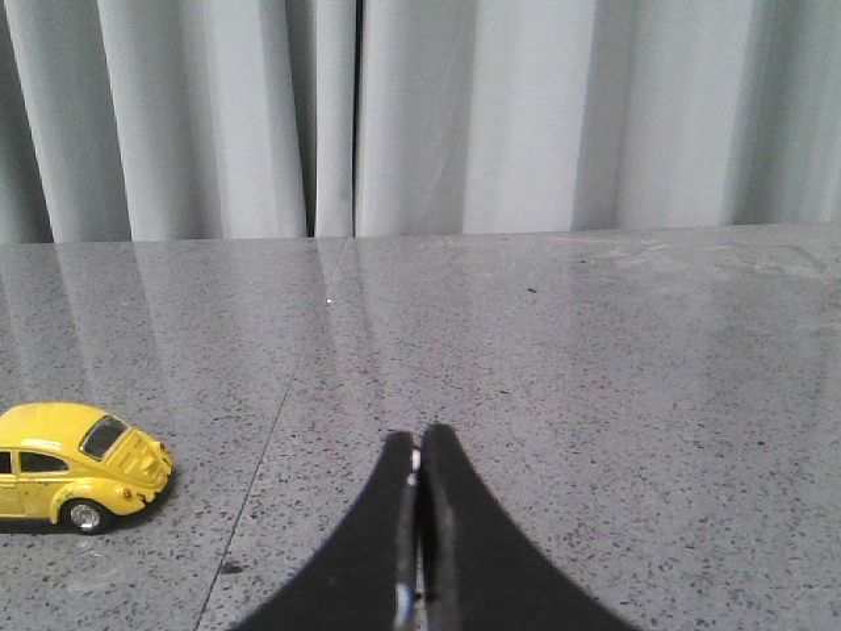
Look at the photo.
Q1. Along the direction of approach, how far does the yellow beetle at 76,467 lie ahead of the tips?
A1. 0.119 m

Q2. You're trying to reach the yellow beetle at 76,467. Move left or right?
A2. left

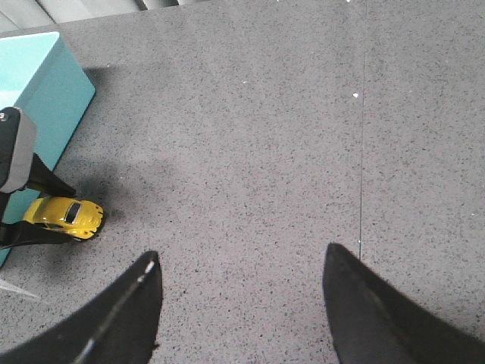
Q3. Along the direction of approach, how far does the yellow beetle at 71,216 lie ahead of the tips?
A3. 0.276 m

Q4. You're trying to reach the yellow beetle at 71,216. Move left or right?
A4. left

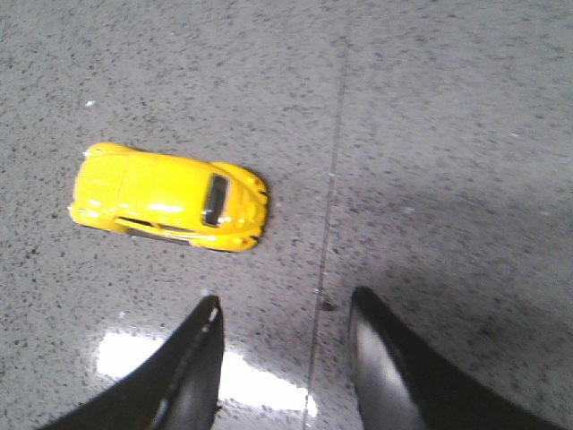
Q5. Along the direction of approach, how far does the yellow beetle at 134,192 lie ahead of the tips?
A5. 0.110 m

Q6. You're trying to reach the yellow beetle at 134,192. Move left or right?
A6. left

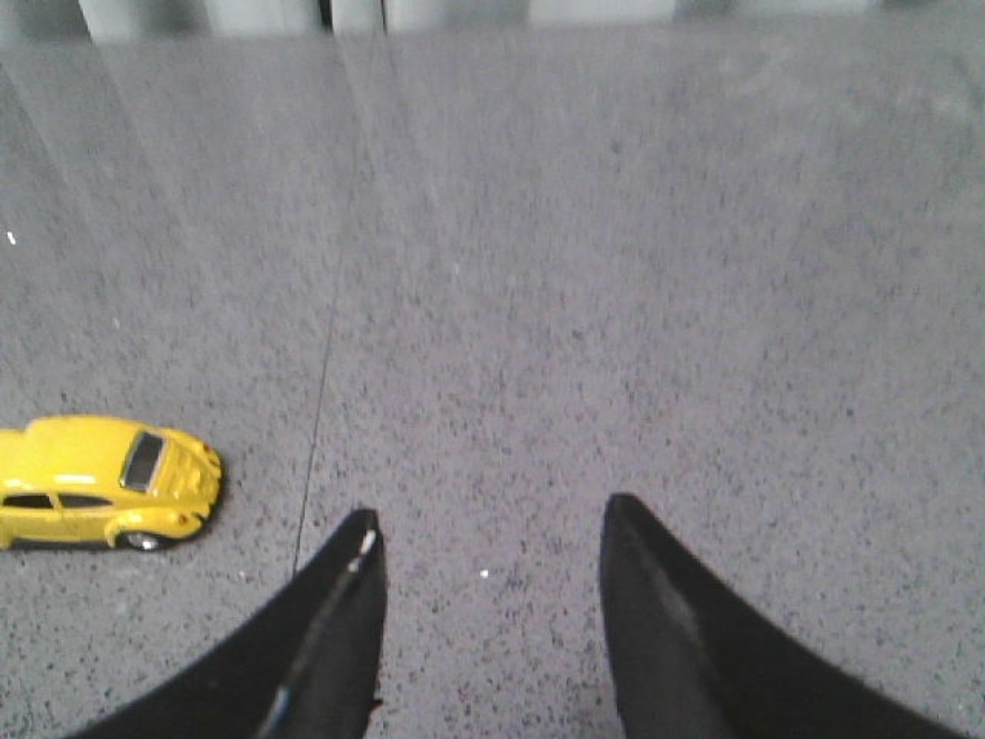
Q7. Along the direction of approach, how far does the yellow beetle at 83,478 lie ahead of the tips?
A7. 0.149 m

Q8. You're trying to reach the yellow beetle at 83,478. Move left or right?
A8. left

